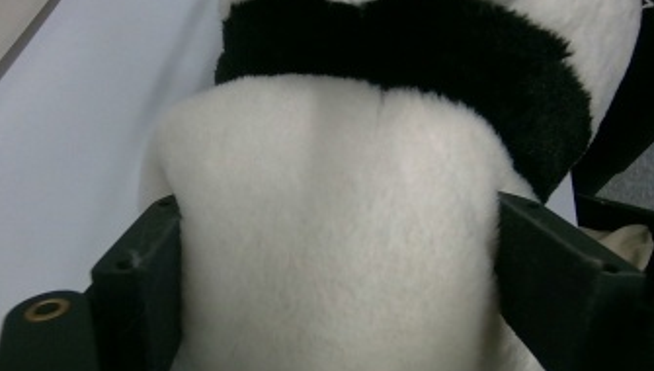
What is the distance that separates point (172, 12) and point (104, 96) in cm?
7.0

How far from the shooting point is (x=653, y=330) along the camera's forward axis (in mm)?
63

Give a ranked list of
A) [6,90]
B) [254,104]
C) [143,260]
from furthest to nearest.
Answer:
[6,90], [254,104], [143,260]

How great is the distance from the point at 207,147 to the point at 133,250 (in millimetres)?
27

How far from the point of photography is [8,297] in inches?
6.53

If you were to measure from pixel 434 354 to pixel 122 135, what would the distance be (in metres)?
0.185

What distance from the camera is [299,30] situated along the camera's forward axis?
0.110m

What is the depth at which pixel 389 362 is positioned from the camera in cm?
7.9

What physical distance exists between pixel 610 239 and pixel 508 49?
33.7 centimetres

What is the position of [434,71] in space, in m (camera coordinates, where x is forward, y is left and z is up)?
(0.092, -0.023, 0.024)

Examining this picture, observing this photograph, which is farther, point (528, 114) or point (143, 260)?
point (528, 114)

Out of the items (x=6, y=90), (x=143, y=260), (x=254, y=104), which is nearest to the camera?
(x=143, y=260)

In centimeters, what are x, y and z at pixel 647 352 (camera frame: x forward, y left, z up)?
(6.3, -4.6, -2.4)

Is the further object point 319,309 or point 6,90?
point 6,90

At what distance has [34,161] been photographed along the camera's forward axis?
194 millimetres

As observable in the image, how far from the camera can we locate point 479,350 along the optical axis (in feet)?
0.285

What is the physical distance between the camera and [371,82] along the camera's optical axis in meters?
0.093

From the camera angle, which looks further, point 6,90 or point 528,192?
point 6,90

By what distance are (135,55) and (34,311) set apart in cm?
20.2

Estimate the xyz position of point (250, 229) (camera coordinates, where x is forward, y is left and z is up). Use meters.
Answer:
(0.083, 0.015, -0.009)

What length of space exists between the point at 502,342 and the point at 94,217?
6.82 inches

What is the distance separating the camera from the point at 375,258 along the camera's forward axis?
8.0 centimetres

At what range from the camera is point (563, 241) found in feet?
0.245
